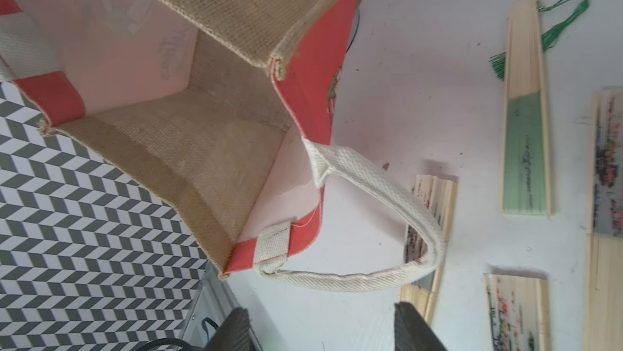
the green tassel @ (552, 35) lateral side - right
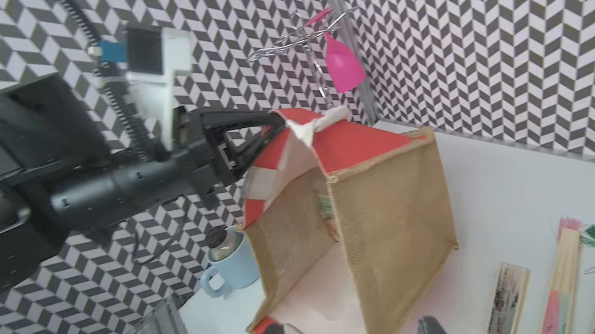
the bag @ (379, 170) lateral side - right
